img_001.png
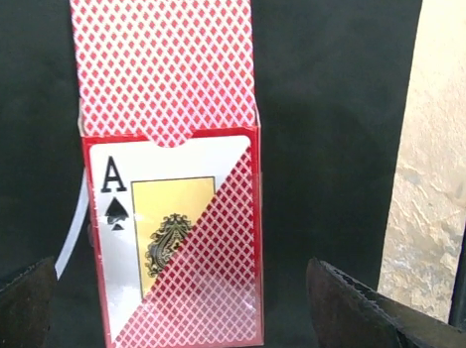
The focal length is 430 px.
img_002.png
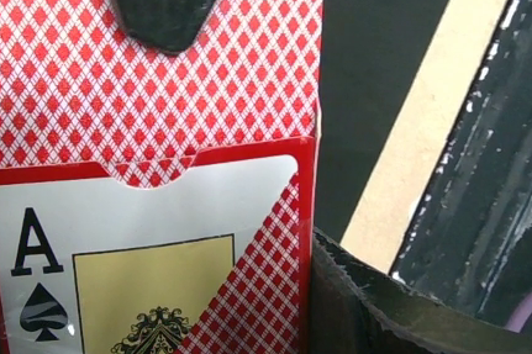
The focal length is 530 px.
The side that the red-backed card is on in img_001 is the left.
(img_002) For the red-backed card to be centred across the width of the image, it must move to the right.
